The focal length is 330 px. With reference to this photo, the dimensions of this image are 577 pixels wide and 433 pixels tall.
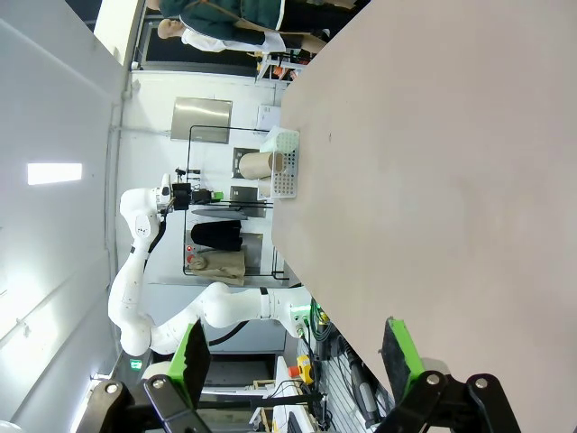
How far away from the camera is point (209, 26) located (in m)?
1.67

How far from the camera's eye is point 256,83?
4.02 meters

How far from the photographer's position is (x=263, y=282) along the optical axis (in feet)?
14.34

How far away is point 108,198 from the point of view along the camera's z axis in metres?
3.49

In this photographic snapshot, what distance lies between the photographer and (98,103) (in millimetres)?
2838

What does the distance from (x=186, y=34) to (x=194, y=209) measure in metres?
2.44

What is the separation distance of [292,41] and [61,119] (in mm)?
1997

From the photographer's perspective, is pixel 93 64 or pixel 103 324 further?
pixel 103 324

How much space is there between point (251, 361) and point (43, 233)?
13.783 feet

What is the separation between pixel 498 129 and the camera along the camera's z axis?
238 millimetres

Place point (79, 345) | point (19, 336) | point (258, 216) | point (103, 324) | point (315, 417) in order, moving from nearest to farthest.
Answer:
point (315, 417), point (19, 336), point (79, 345), point (103, 324), point (258, 216)

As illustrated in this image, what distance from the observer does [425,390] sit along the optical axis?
0.08m

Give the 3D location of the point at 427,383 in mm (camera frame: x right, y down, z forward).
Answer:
(42, 49, 87)

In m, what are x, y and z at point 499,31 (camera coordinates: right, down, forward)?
(0.187, -0.177, 0.217)

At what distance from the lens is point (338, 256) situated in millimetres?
595

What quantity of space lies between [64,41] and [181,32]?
101.1 centimetres

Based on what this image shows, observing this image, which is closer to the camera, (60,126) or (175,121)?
(60,126)

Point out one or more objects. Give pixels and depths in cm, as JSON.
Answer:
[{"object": "basket", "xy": [286, 162], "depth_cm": 87.3}]
